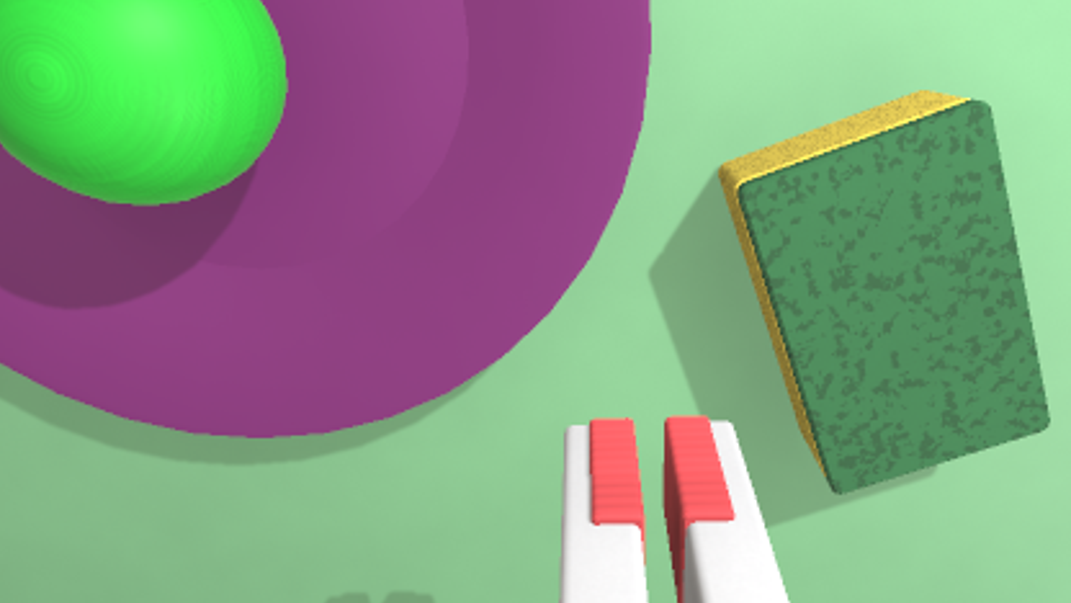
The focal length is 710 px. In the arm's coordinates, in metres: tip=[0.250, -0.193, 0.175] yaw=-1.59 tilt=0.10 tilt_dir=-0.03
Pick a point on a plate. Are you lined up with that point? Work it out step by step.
Plate: pixel (408, 83)
Where the gripper would land: (619, 270)
Gap right in the image ≈ -0.061 m
Gap up in the image ≈ 0.061 m
Image right, in the arm's axes = (cos(yaw), sin(yaw)) = (cos(-1.59), sin(-1.59)) = (-0.019, -1.000)
Image up, in the arm's axes = (-sin(yaw), cos(yaw)) = (1.000, -0.019)
Move = gap right · image right + gap up · image up = -0.061 · (-0.019, -1.000) + 0.061 · (1.000, -0.019) = (0.062, 0.060) m
Target = tip + move = (0.250, -0.193) + (0.062, 0.060) = (0.312, -0.133) m
Distance to move = √(0.062² + 0.060²) = 0.086 m
Lined up (within 0.02 m)? 0.086 ≥ 0.02, so no
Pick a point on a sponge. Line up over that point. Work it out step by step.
Sponge: pixel (892, 287)
Where the gripper would land: (619, 270)
Gap right in the image ≈ 0.074 m
Gap up in the image ≈ 0.004 m
Image right, in the arm's axes = (cos(yaw), sin(yaw)) = (cos(-1.59), sin(-1.59)) = (-0.019, -1.000)
Image up, in the arm's axes = (-sin(yaw), cos(yaw)) = (1.000, -0.019)
Move = gap right · image right + gap up · image up = 0.074 · (-0.019, -1.000) + 0.004 · (1.000, -0.019) = (0.003, -0.074) m
Target = tip + move = (0.250, -0.193) + (0.003, -0.074) = (0.253, -0.267) m
Distance to move = √(0.003² + (-0.074)²) = 0.074 m
Lined up before moving (within 0.02 m)? 0.074 ≥ 0.02, so no
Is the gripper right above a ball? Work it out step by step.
Ball: pixel (119, 60)
Where the gripper would land: (619, 270)
Gap right in the image ≈ -0.104 m
Gap up in the image ≈ 0.072 m
Image right, in the arm's axes = (cos(yaw), sin(yaw)) = (cos(-1.59), sin(-1.59)) = (-0.019, -1.000)
Image up, in the arm's axes = (-sin(yaw), cos(yaw)) = (1.000, -0.019)
Move = gap right · image right + gap up · image up = -0.104 · (-0.019, -1.000) + 0.072 · (1.000, -0.019) = (0.074, 0.103) m
Target = tip + move = (0.250, -0.193) + (0.074, 0.103) = (0.324, -0.090) m
Distance to move = √(0.074² + 0.103²) = 0.127 m
Lined up (within 0.02 m)? 0.127 ≥ 0.02, so no
